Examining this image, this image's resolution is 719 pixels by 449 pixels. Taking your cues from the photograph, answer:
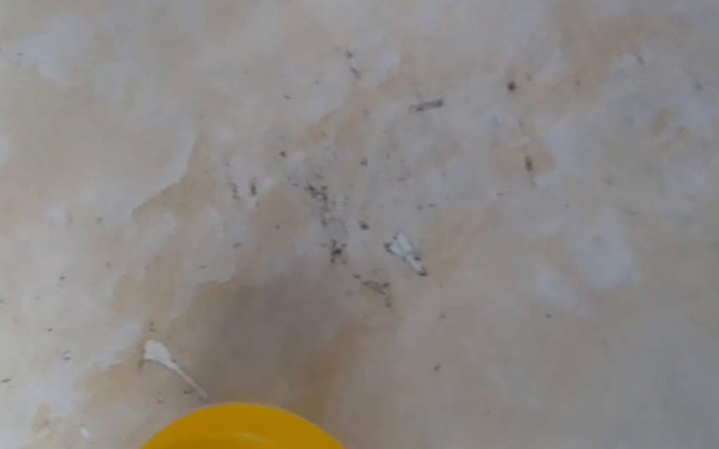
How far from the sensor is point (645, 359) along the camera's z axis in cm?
14.9

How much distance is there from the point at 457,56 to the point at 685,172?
2.16 inches

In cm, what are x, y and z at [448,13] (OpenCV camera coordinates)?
(1.9, -4.8, 15.7)

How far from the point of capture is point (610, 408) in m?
0.146

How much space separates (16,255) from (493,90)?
0.420ft

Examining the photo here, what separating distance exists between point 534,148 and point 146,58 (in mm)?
99

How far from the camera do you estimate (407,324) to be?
146 millimetres

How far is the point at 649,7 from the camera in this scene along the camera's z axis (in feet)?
0.524

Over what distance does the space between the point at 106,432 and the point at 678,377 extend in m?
0.132

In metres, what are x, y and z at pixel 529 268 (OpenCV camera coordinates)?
(0.036, 0.010, 0.150)

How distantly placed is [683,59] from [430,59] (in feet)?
0.177

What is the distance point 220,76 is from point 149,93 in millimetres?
20

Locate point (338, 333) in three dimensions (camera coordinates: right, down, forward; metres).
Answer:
(-0.006, 0.025, 0.144)

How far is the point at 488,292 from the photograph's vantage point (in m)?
0.148

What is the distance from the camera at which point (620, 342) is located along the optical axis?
0.488 ft

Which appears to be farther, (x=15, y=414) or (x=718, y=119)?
(x=718, y=119)

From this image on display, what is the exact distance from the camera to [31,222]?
142 mm

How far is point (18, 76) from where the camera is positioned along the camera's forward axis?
14.7 centimetres

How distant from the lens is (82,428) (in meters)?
0.136
